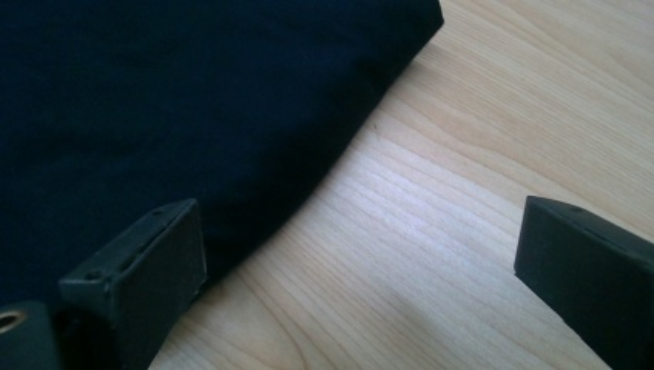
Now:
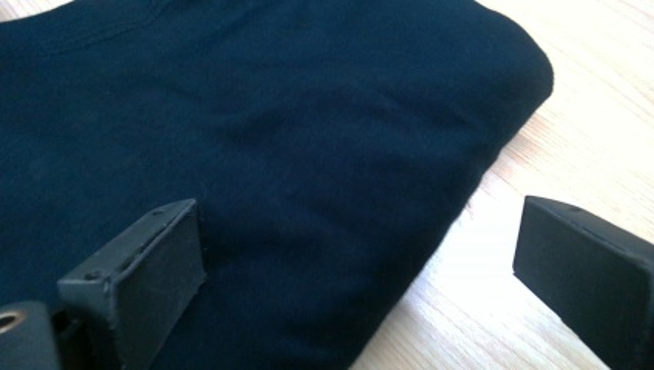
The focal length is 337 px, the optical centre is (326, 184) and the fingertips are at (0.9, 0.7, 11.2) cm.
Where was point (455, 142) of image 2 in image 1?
[338, 55]
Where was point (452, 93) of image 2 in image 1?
[333, 13]
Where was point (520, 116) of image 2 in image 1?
[409, 41]
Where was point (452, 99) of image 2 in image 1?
[333, 19]
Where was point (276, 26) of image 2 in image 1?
out of view
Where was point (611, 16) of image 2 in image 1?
out of view
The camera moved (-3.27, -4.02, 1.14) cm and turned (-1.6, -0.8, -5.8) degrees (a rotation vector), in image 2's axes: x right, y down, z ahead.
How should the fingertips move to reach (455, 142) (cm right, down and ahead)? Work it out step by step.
Same point in image 1: (338, 55)
Lens distortion: small
Corrected for the turn = (338, 55) rotated by (1.6, 0.8, 5.8) degrees = (356, 46)
Parallax in x = 356 - 455 = -99 px
Pixels from centre = 356 - 326 = 30 px
Depth = (focal length × move right - pixels from centre × move ahead) / parallax = (337 × (-3.27) - 30 × 1.14) / (-99) = (-1101.99 - 34.2) / (-99) = -1136.19 / (-99) = 11.5 cm
Right of the camera = (x - centre x) × depth / focal length = (455 - 326) × 11.5 / 337 = 4.4 cm
Down from the camera = (y - centre y) × depth / focal length = (142 - 184) × 11.5 / 337 = -1.4 cm
From the fingertips = (right, down, depth) - fingertips = (4.4, -1.4, 11.5) - (0.9, 0.7, 11.2) = (3.5, -2.1, 0.3) cm
Would closing now pinch that exact spot? no
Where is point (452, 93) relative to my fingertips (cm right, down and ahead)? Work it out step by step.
Same point in image 1: (333, 13)
Lens distortion: small
Corrected for the turn = (333, 13) rotated by (1.6, 0.8, 5.8) degrees = (356, 3)
Parallax in x = 356 - 452 = -96 px
Pixels from centre = 356 - 326 = 30 px
Depth = (focal length × move right - pixels from centre × move ahead) / parallax = (337 × (-3.27) - 30 × 1.14) / (-96) = (-1101.99 - 34.2) / (-96) = -1136.19 / (-96) = 11.8 cm
Right of the camera = (x - centre x) × depth / focal length = (452 - 326) × 11.8 / 337 = 4.4 cm
Down from the camera = (y - centre y) × depth / focal length = (93 - 184) × 11.8 / 337 = -3.2 cm
From the fingertips = (right, down, depth) - fingertips = (4.4, -3.2, 11.8) - (0.9, 0.7, 11.2) = (3.5, -3.9, 0.6) cm
Would closing now pinch that exact spot? no
